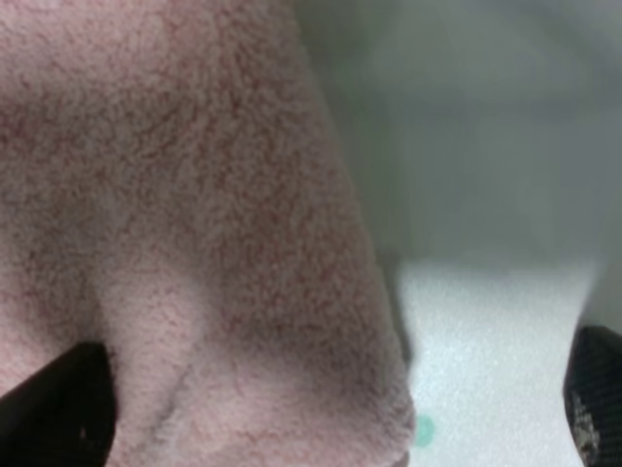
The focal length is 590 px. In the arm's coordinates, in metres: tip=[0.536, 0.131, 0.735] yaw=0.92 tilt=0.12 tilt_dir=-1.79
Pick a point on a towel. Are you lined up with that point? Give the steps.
Towel: pixel (195, 224)
Going straight down, the gripper lands at: (332, 381)
Error right in the image ≈ -0.026 m
Error up in the image ≈ 0.037 m
Image right, in the arm's axes = (cos(yaw), sin(yaw)) = (cos(0.92), sin(0.92)) = (0.606, 0.796)
Image up, in the arm's axes = (-sin(yaw), cos(yaw)) = (-0.796, 0.606)
Move = error right · image right + error up · image up = -0.026 · (0.606, 0.796) + 0.037 · (-0.796, 0.606) = (-0.045, 0.002) m
Goal = tip + move = (0.536, 0.131) + (-0.045, 0.002) = (0.491, 0.133) m
Length of the move = √((-0.045)² + 0.002²) = 0.045 m
Lined up (within 0.02 m)? 0.045 ≥ 0.02, so no
